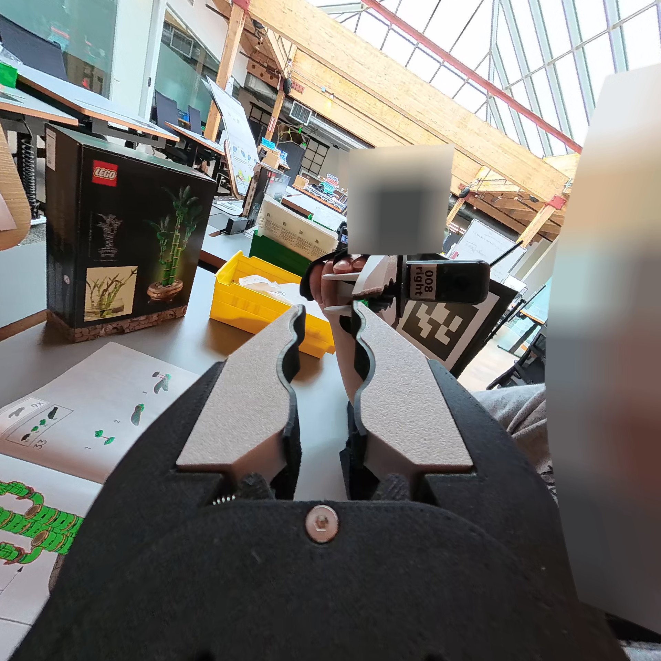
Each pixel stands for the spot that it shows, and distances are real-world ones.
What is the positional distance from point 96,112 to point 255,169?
1518 mm

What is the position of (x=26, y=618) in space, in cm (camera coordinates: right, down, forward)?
(-21.5, 20.4, 19.6)

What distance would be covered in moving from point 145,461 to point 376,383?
62 millimetres

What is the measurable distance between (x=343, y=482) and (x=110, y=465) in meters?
0.287

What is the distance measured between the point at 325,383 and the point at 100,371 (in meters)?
0.372

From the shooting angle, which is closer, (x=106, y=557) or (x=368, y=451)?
(x=106, y=557)

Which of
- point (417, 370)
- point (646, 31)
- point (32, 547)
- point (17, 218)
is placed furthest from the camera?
point (646, 31)

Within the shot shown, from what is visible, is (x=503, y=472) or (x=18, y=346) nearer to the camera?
(x=503, y=472)

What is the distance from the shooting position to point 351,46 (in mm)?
4822

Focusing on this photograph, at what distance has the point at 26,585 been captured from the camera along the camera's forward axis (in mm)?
207

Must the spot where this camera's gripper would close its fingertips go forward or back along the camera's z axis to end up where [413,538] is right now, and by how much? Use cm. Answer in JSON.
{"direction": "back", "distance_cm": 10.5}

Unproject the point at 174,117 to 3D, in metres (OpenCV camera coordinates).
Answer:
(-2.167, -2.962, 3.858)

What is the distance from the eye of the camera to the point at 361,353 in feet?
0.337

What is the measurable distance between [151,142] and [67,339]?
295.8 cm

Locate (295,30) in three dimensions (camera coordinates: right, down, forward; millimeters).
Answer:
(-590, -5124, 4730)

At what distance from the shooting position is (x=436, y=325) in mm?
709

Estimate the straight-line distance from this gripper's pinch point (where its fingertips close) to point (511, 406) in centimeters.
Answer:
36.9

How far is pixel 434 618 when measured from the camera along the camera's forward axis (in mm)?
40

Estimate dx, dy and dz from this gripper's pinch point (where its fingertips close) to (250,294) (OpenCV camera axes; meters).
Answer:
(-0.161, -0.058, 0.407)

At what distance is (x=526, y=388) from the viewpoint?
1.348 feet

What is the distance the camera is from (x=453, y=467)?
0.206ft

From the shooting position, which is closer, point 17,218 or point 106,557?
point 106,557

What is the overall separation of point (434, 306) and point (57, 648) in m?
0.749

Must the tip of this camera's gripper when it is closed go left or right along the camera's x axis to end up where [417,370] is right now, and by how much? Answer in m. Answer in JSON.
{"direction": "right", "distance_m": 0.029}

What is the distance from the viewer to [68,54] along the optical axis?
152.83 inches

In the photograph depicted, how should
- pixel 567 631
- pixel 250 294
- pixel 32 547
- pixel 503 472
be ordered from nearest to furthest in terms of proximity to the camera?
pixel 567 631
pixel 503 472
pixel 32 547
pixel 250 294

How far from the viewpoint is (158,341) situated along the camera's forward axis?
0.473m
